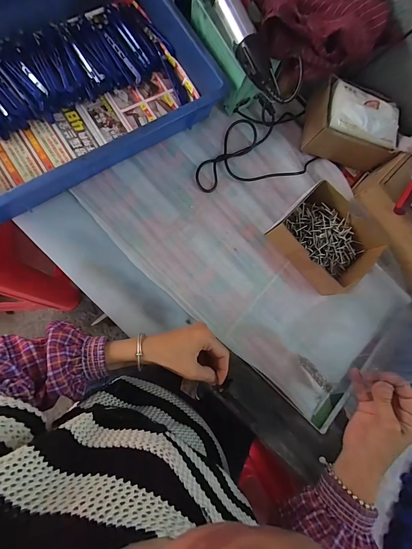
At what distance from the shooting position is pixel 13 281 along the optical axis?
2.628 ft

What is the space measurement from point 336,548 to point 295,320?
279 millimetres

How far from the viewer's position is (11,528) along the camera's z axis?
0.153 m

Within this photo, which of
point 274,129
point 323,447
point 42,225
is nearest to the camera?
point 42,225

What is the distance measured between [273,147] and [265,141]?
1.9 cm

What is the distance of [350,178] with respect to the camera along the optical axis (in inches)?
20.95

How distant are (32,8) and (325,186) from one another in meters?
0.534

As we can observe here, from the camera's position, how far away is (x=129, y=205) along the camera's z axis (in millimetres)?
457

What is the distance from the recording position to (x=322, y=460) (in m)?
0.385

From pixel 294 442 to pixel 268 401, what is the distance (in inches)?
3.13

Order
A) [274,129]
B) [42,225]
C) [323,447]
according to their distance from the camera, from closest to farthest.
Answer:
[42,225]
[323,447]
[274,129]

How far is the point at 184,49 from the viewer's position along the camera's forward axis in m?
0.458

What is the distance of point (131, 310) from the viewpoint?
432 millimetres

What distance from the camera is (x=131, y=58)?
0.472m

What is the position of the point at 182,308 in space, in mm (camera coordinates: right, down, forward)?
(-38, 55, 449)

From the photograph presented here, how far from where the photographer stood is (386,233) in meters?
0.469

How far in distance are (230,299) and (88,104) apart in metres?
0.403

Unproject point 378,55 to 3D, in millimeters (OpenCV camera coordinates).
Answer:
(276, -352, 444)

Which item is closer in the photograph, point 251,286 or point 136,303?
point 136,303

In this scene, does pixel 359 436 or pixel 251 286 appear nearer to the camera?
pixel 359 436

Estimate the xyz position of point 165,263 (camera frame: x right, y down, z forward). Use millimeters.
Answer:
(-67, -18, 456)

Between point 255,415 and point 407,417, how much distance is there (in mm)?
203
